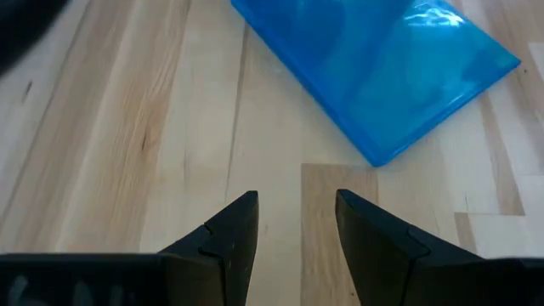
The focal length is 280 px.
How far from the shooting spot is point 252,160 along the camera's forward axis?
17.2cm

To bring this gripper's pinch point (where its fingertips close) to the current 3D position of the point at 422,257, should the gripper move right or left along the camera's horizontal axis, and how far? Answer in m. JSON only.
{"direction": "right", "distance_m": 0.021}

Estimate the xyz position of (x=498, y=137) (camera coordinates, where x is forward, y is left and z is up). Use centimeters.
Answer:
(18.7, -15.4, 1.3)

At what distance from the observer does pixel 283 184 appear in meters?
0.166

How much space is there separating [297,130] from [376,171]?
57 mm

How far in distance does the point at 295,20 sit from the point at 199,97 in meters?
0.099

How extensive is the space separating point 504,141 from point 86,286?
0.777 feet

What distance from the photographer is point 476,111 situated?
0.195 meters

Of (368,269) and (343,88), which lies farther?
(343,88)

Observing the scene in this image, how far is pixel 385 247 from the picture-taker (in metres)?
0.067

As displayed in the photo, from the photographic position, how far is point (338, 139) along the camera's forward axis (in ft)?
0.593

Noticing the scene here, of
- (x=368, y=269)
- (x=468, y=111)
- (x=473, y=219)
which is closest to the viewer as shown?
(x=368, y=269)

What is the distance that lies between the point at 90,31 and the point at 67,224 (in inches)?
5.80

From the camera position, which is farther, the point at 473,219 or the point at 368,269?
the point at 473,219

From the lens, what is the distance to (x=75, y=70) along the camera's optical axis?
0.193m

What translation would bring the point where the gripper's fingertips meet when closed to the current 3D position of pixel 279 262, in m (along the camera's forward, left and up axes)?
(0.039, 0.007, -0.039)

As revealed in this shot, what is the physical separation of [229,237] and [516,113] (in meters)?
0.230

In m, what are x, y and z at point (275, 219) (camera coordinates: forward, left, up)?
(0.158, -0.001, -0.037)

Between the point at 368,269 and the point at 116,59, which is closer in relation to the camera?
the point at 368,269

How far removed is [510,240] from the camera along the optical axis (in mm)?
159

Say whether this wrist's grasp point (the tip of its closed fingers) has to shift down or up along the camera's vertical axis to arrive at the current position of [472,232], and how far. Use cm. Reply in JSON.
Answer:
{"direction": "down", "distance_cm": 2.6}

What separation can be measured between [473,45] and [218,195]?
225mm

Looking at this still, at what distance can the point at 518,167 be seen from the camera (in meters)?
0.177

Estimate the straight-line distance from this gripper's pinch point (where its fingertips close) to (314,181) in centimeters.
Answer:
6.1

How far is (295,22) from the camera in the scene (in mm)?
215

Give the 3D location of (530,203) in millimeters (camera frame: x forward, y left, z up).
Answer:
(168, -159, -29)

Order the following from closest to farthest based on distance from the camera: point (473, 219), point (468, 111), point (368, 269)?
point (368, 269) → point (473, 219) → point (468, 111)
